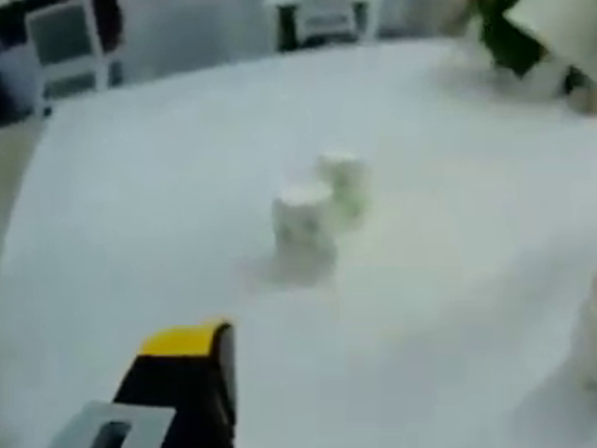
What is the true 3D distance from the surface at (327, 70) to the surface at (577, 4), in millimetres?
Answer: ~850 millimetres
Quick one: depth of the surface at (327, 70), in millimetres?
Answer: ~936 millimetres
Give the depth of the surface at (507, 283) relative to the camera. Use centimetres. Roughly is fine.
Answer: ~33 centimetres
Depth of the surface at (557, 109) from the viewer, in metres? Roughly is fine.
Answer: ~0.67 metres
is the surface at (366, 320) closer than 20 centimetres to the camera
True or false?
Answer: false
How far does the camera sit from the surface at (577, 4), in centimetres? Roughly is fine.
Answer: ~13 centimetres
